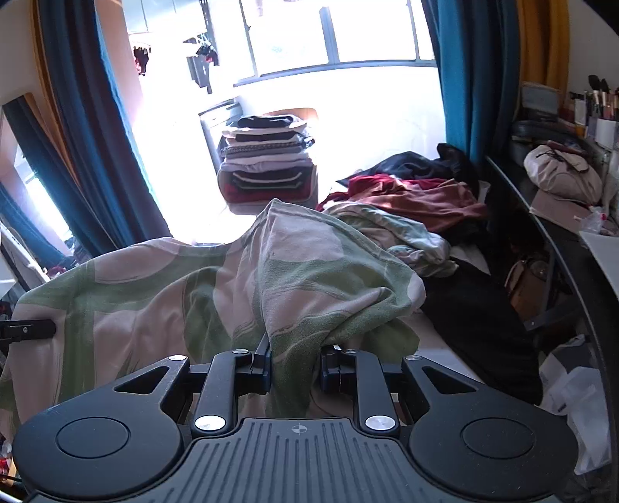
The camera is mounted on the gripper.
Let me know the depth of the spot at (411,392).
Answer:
About 0.07 meters.
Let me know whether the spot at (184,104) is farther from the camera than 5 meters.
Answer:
No.
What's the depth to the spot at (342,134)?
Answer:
About 2.55 meters.
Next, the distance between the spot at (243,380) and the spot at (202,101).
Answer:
About 2.61 meters.
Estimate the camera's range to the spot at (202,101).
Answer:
About 2.11 meters.
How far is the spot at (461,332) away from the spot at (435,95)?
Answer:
About 2.35 meters.
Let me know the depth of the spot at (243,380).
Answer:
About 0.09 meters.
